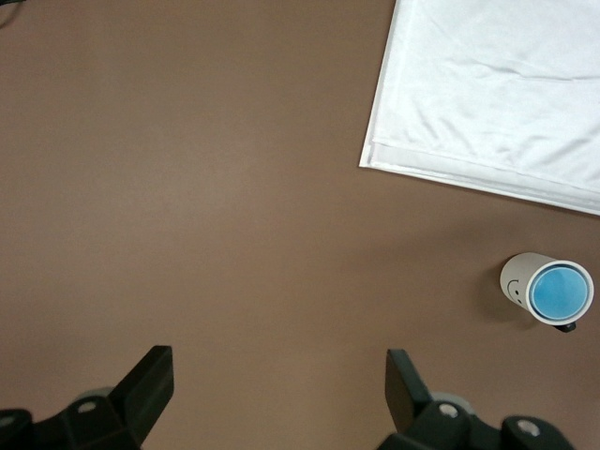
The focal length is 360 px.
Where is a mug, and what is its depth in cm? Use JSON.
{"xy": [517, 277], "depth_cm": 55.0}
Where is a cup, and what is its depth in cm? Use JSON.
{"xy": [561, 292], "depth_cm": 51.6}
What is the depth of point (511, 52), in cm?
55.4
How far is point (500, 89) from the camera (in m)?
0.560
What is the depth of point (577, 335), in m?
0.605
